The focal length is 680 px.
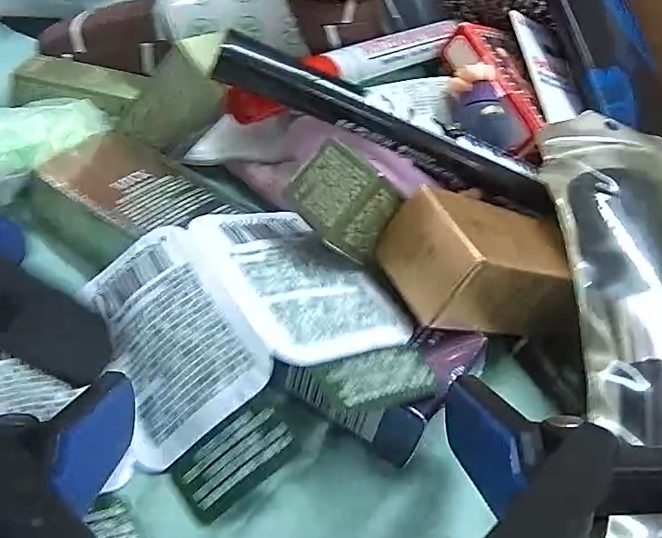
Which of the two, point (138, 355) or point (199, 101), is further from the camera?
point (199, 101)

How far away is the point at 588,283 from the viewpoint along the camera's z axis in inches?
7.20

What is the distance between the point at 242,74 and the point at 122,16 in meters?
0.10

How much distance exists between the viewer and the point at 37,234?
0.20 meters

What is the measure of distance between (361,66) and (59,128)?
0.11 metres

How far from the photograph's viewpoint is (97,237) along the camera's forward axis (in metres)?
0.19

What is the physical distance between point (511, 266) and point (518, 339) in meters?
0.04

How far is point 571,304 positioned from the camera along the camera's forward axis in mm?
196

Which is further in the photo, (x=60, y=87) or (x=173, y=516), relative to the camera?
(x=60, y=87)

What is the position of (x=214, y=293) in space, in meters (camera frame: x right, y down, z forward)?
(-0.027, 0.006, 0.156)

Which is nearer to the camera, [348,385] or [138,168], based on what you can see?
[348,385]

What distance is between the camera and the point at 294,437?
158 mm

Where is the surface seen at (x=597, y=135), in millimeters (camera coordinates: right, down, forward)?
(84, -41, 200)

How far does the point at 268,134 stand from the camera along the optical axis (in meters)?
0.22

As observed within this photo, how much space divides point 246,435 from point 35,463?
74 mm

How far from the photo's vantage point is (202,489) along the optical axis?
0.472 ft

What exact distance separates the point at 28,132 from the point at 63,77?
4.3 centimetres

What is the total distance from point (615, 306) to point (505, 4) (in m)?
0.14

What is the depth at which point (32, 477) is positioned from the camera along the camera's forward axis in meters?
0.07

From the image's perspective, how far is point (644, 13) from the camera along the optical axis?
0.26 meters

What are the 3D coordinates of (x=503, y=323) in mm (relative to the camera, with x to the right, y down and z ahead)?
(48, 15, 186)
